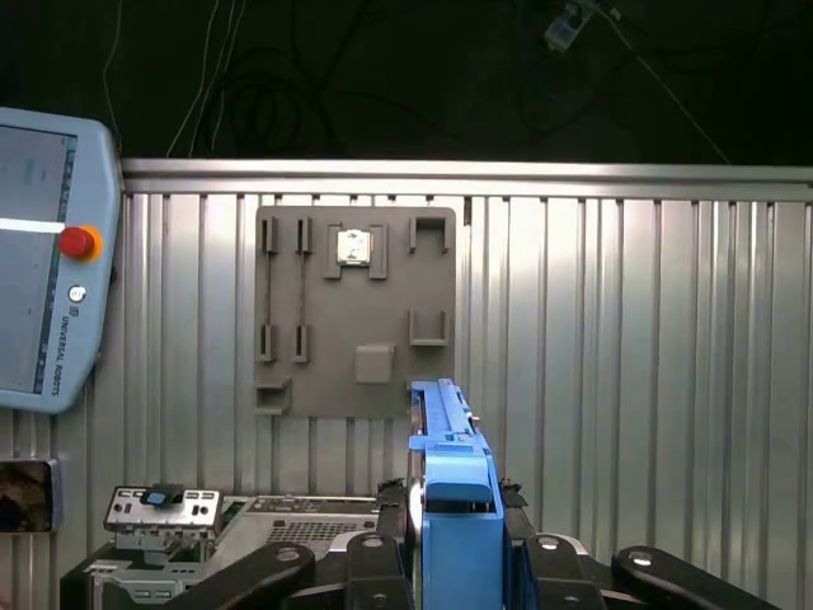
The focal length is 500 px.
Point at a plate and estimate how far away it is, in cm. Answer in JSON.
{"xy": [357, 311], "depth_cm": 52.2}
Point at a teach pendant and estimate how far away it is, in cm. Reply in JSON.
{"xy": [38, 254], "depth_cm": 49.9}
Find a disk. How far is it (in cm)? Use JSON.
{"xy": [451, 488], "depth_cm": 13.5}
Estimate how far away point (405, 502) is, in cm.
14.5
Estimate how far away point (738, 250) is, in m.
0.528
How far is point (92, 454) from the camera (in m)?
0.534
